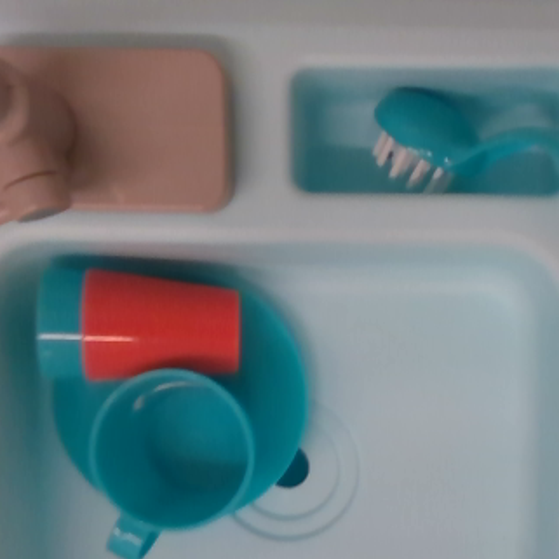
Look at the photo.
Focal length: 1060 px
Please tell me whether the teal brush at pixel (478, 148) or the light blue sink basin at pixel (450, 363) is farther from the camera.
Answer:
The light blue sink basin
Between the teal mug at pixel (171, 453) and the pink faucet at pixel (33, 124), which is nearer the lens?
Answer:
The pink faucet
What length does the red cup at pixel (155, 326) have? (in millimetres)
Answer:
Approx. 55 millimetres
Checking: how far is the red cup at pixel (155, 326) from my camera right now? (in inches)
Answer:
Approx. 14.9 inches
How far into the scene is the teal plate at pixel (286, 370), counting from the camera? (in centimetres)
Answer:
Approx. 41.0 centimetres
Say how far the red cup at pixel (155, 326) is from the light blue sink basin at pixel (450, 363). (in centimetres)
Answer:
Approx. 11.4 centimetres
